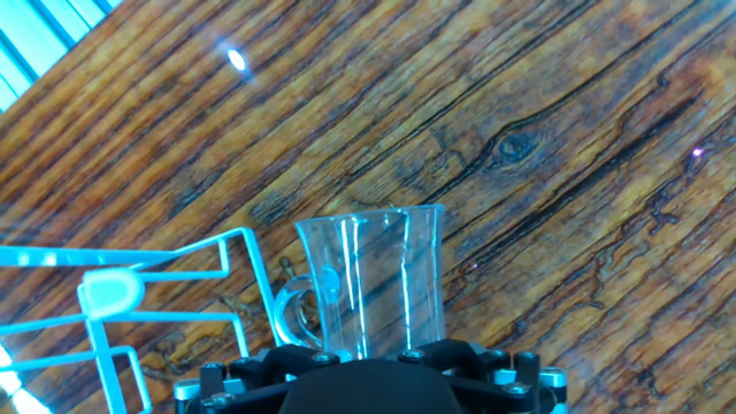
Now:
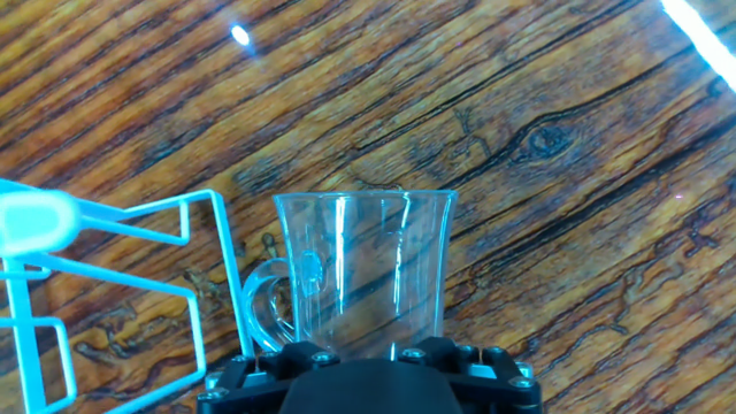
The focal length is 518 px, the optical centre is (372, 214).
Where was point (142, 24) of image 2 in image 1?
[156, 90]
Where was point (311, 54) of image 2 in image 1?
[301, 97]
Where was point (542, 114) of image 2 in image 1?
[508, 123]
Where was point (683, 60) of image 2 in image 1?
[633, 56]
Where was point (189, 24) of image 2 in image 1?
[195, 85]
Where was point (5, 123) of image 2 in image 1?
[56, 190]
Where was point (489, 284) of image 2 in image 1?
[477, 278]
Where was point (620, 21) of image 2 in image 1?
[571, 29]
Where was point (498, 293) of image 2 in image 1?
[486, 285]
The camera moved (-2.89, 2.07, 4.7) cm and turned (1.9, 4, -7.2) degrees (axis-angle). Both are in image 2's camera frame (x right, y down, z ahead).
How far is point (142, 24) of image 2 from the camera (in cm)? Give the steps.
Match in image 1: (156, 90)
Lens distortion: small
With the camera's turn undone = (156, 90) rotated by (-1.9, -4, 7.2) degrees = (131, 76)
Disparity in y = 76 − 24 = 52 px
Pixels from centre = 76 − 214 = -138 px
Depth = (focal length × move down − pixels from centre × move ahead) ÷ disparity = (518 × 2.07 − (-138) × 4.7) ÷ 52 = (1072.26 − (-648.6)) ÷ 52 = 1720.86 ÷ 52 = 33.1 cm
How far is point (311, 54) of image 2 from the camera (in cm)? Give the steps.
Match in image 1: (301, 97)
Lens distortion: small
With the camera's turn undone = (301, 97) rotated by (-1.9, -4, 7.2) degrees = (279, 103)
Disparity in y = 103 − 54 = 49 px
Pixels from centre = 103 − 214 = -111 px
Depth = (focal length × move down − pixels from centre × move ahead) ÷ disparity = (518 × 2.07 − (-111) × 4.7) ÷ 49 = (1072.26 − (-521.7)) ÷ 49 = 1593.96 ÷ 49 = 32.5 cm
